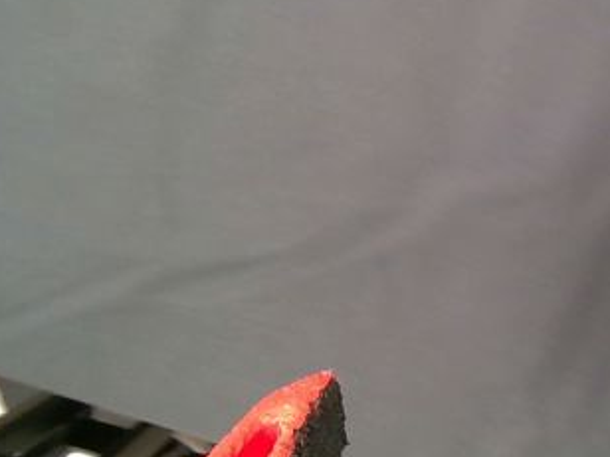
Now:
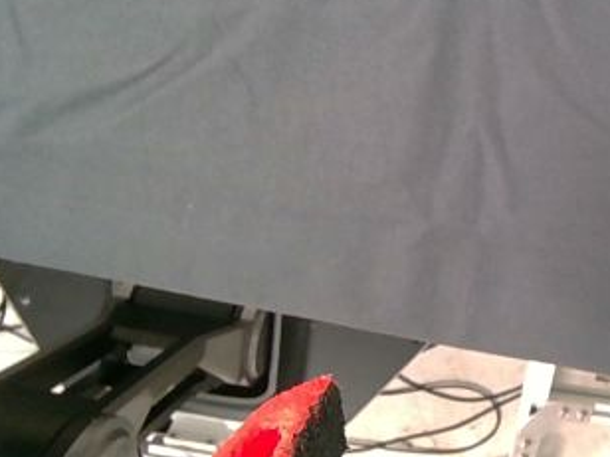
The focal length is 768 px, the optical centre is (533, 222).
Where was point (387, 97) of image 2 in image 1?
[525, 306]
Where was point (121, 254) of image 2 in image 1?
[218, 416]
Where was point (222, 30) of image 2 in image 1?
[376, 224]
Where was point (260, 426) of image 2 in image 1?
on the gripper
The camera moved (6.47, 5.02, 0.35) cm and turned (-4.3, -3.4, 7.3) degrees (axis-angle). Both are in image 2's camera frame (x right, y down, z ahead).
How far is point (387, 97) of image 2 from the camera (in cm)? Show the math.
Match in image 1: (525, 306)
Lens distortion: small
With the camera's turn undone = (525, 306) rotated by (4.3, 3.4, -7.3) degrees = (577, 246)
Parallax in x = 577 - 387 = 190 px
Pixels from centre = 577 - 533 = 44 px
Depth = (focal length × move right - pixels from centre × move ahead) / parallax = (768 × 6.47 - 44 × 0.35) / 190 = (4968.96 - 15.4) / 190 = 4953.56 / 190 = 26.1 cm
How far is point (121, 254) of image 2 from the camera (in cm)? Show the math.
Match in image 1: (218, 416)
Lens distortion: small
With the camera's turn undone = (218, 416) rotated by (4.3, 3.4, -7.3) degrees = (297, 386)
Parallax in x = 297 - 121 = 176 px
Pixels from centre = 297 - 533 = -236 px
Depth = (focal length × move right - pixels from centre × move ahead) / parallax = (768 × 6.47 - (-236) × 0.35) / 176 = (4968.96 - (-82.6)) / 176 = 5051.56 / 176 = 28.7 cm
